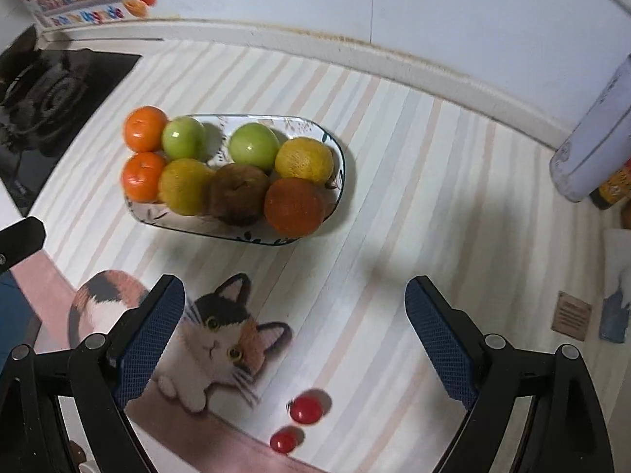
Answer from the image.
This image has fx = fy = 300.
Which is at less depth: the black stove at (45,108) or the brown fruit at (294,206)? The brown fruit, I think.
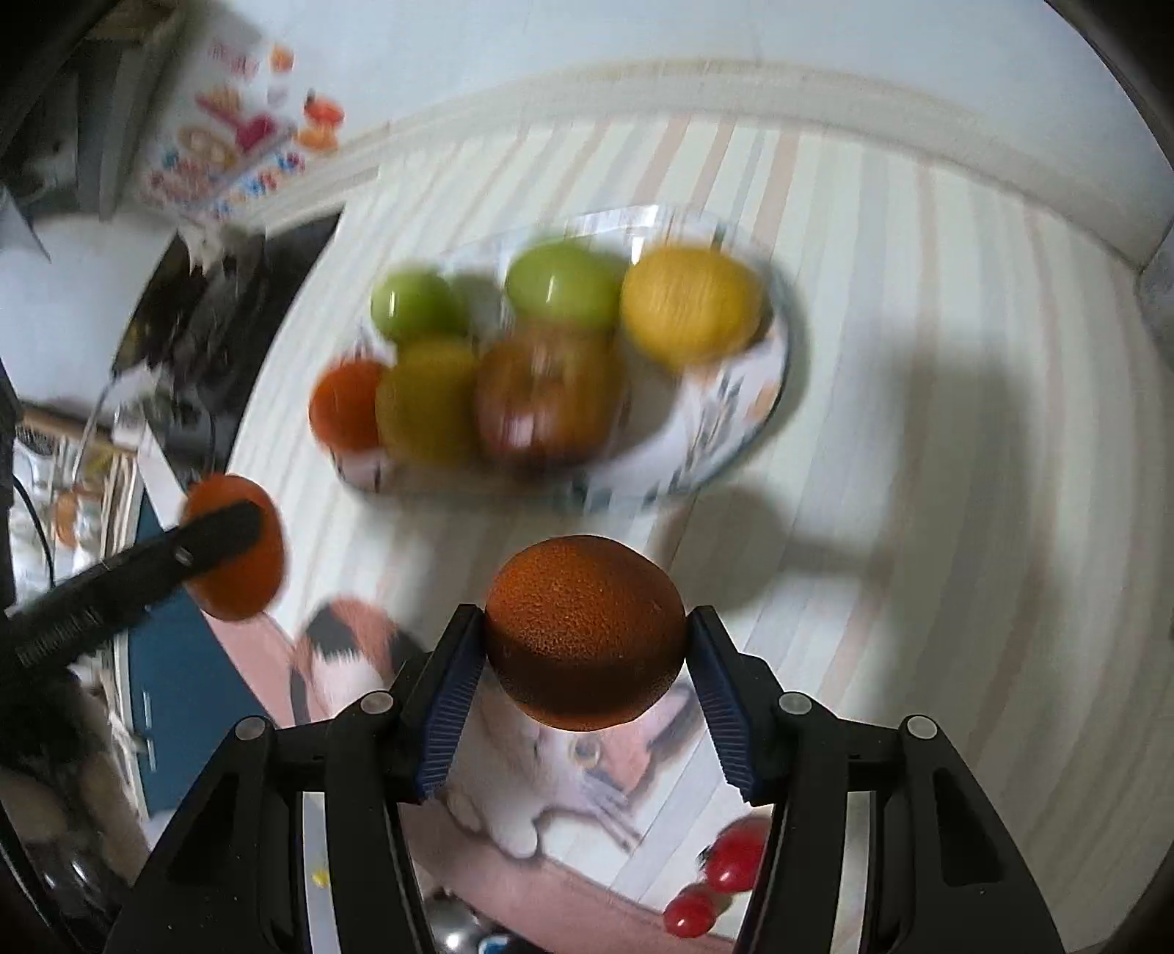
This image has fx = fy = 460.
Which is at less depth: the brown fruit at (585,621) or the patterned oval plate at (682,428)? The brown fruit, I think.
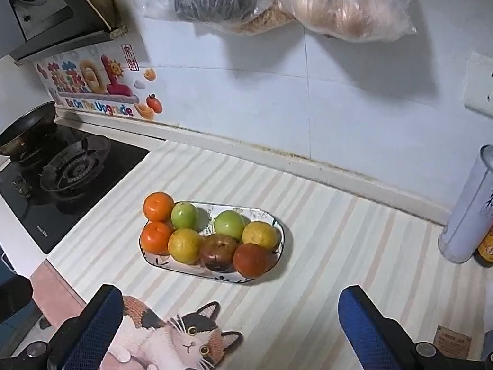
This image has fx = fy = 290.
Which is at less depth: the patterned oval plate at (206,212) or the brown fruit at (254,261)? The brown fruit, I think.
